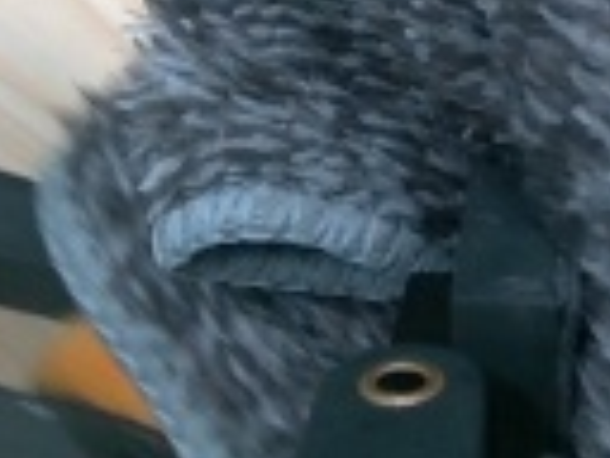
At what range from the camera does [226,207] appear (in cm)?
9.7

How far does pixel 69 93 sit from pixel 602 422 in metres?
0.200

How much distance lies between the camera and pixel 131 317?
0.111 m

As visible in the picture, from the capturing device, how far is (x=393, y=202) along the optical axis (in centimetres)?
9.6

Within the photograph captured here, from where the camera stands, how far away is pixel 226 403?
0.334 feet

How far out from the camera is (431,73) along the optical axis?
0.300 feet

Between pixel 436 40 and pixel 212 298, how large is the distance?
0.113 feet

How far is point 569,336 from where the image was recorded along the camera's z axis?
75 millimetres

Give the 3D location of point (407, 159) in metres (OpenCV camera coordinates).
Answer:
(0.010, -0.006, 0.096)

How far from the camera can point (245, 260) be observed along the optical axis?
10.4 centimetres

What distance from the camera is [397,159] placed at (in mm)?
96

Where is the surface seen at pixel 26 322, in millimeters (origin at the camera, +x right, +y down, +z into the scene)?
(-55, 18, 231)

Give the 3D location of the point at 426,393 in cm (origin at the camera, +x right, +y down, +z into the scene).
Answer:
(0.8, 1.1, 7.1)

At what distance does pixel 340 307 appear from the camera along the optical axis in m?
0.103
